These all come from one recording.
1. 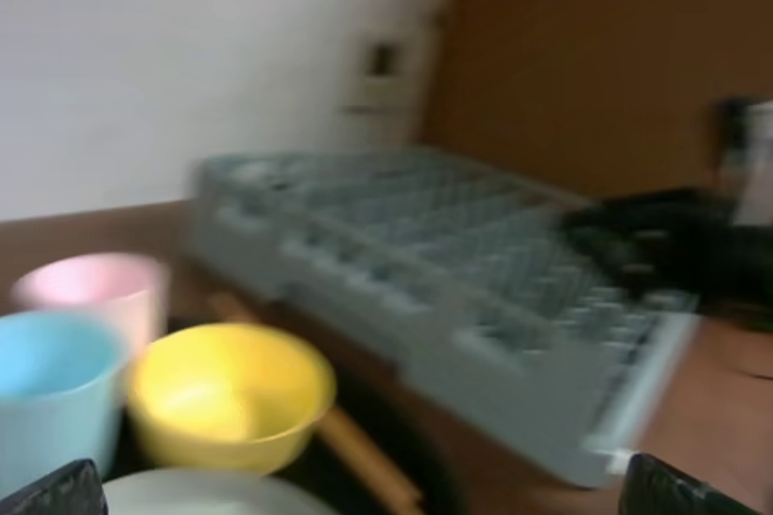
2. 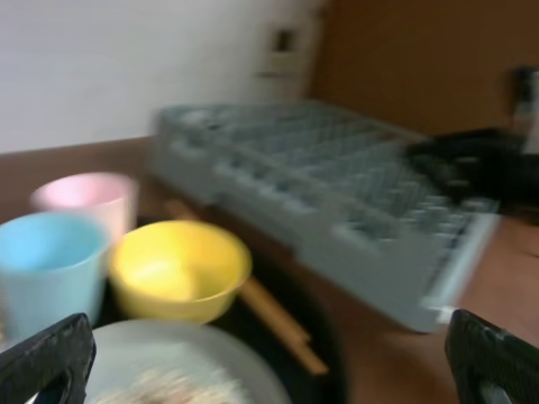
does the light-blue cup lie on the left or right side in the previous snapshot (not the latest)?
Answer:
left
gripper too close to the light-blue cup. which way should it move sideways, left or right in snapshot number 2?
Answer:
right
